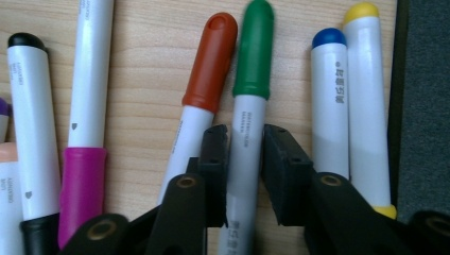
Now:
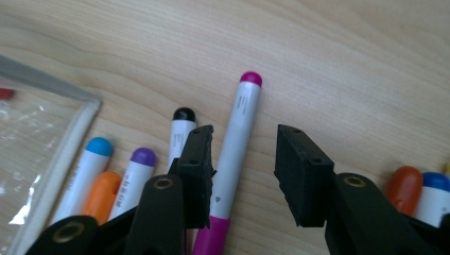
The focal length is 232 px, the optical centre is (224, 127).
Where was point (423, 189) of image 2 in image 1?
[316, 50]
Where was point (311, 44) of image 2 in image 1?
out of view
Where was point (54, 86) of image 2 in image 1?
out of view
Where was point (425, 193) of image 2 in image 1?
[318, 54]
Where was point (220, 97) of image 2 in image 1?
[74, 16]
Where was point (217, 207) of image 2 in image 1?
[76, 136]
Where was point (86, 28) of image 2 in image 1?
out of view
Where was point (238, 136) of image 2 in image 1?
[88, 48]
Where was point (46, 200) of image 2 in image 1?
out of view
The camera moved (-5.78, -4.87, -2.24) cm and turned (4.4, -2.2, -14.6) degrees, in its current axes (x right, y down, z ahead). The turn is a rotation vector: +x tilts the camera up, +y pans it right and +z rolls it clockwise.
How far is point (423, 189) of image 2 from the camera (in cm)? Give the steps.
Match in image 1: (316, 50)
Lens distortion: small
With the camera's turn undone = (316, 50) rotated by (-4.4, 2.2, 14.6) degrees = (339, 95)
Parallax in y = 95 - 189 = -94 px
Pixels from centre = 95 - 127 = -32 px
Depth = (focal length * move down - pixels from centre * move ahead) / parallax = (232 * (-4.87) - (-32) * (-2.24)) / (-94) = (-1129.84 - 71.68) / (-94) = -1201.52 / (-94) = 12.8 cm
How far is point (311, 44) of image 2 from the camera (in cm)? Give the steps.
Match in image 1: out of view, so can't triangulate
Depth by eye ≈ 16.0 cm
